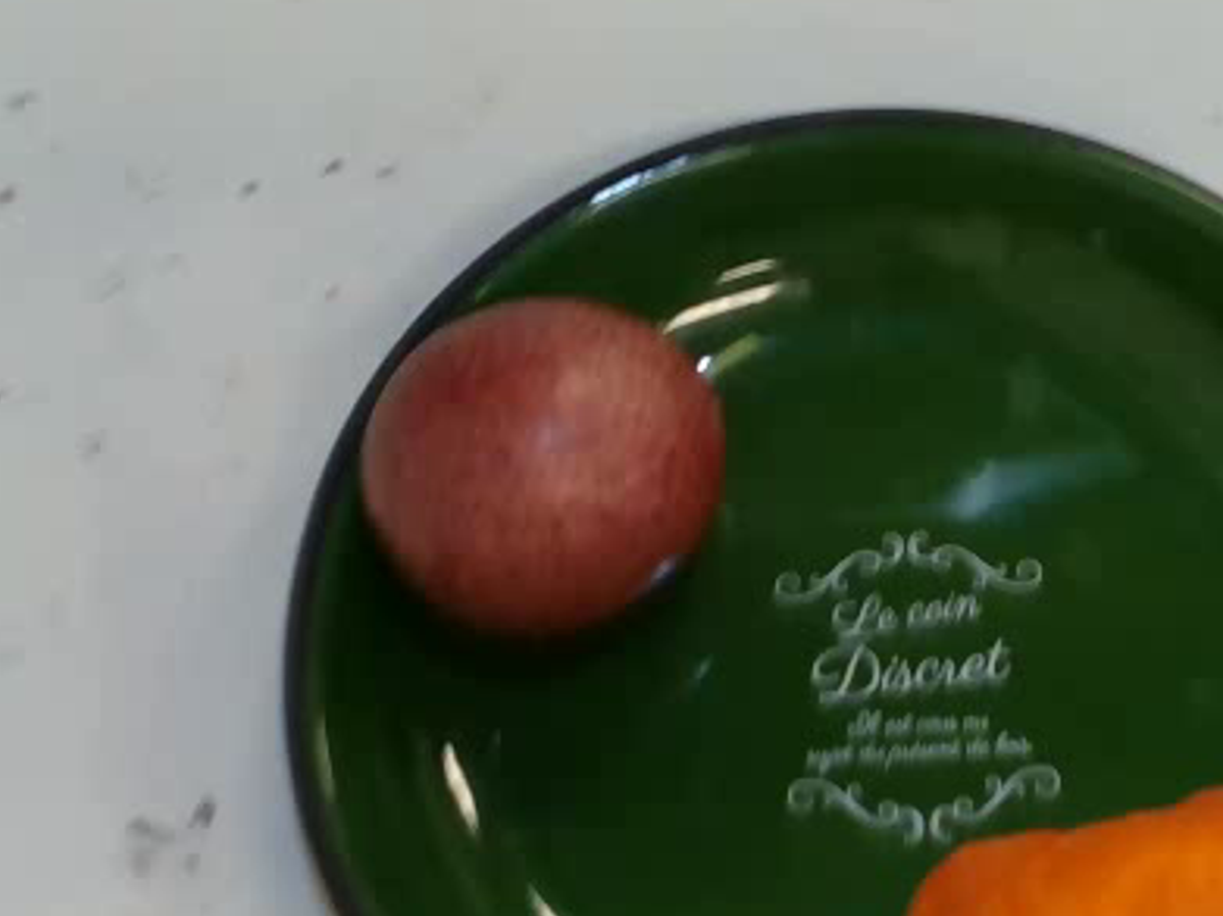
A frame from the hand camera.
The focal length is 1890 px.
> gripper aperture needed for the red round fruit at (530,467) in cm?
About 6.5 centimeters
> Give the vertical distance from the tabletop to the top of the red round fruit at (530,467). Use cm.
About 6.1 centimeters
